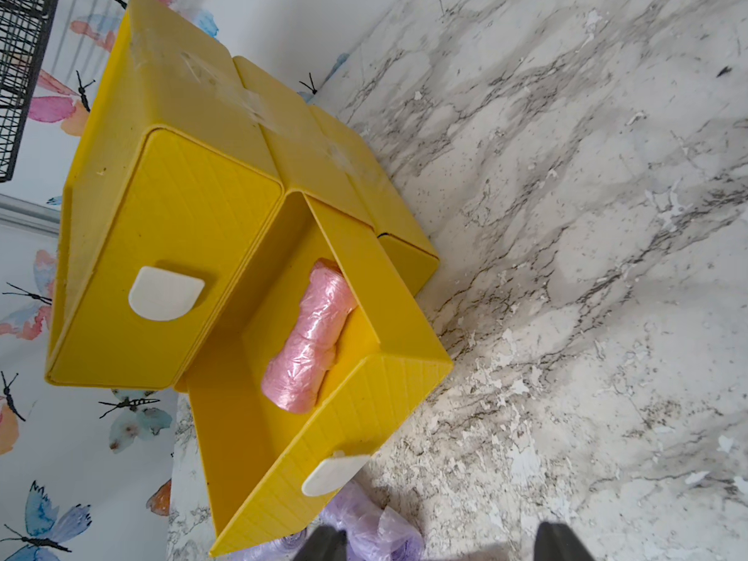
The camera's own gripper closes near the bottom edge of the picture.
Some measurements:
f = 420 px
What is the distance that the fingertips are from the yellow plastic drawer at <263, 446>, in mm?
The gap from the gripper tips to the yellow plastic drawer at <263, 446> is around 267 mm.
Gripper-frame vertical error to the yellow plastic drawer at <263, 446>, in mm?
In gripper coordinates, the vertical correction needed to align with the yellow plastic drawer at <263, 446> is 144 mm down.
